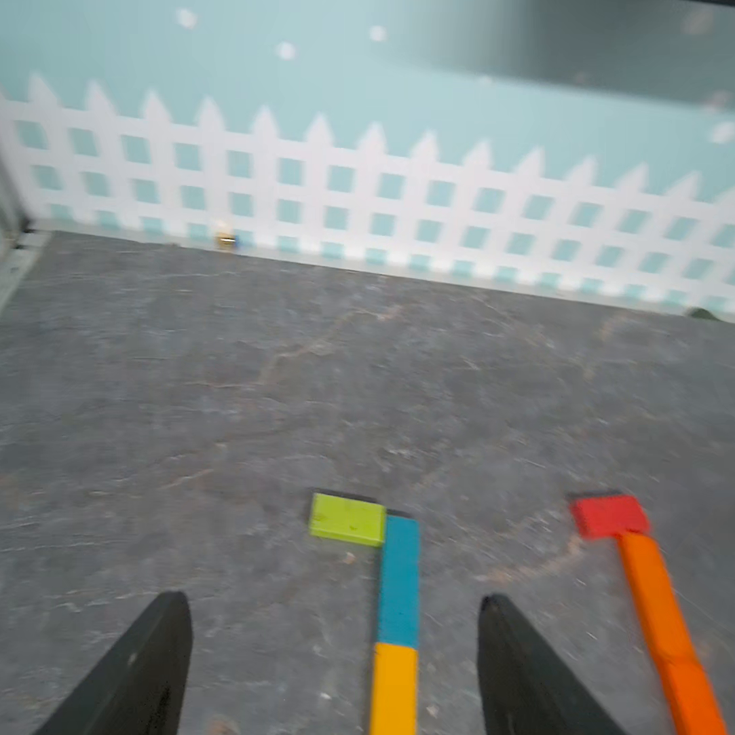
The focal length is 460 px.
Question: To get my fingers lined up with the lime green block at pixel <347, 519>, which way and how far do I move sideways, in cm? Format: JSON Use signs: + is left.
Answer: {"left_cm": -1.7}

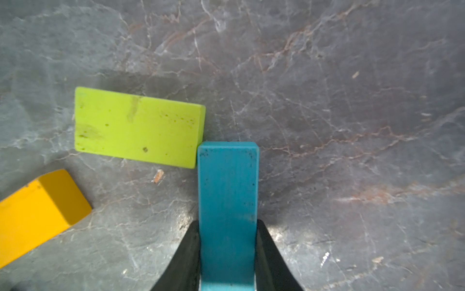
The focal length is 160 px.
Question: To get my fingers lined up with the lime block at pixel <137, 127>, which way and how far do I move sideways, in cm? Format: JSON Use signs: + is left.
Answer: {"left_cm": 4.6}

